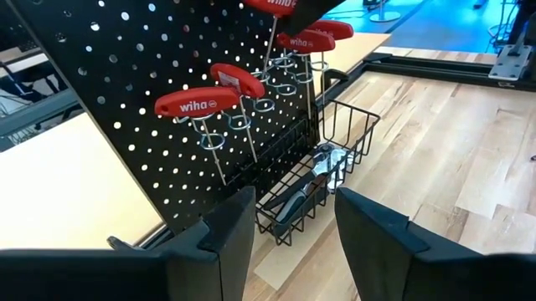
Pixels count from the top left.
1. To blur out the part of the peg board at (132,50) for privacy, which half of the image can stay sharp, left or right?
Right.
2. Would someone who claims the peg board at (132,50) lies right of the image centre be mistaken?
Yes.
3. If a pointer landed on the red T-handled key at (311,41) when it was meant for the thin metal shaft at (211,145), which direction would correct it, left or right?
Left.
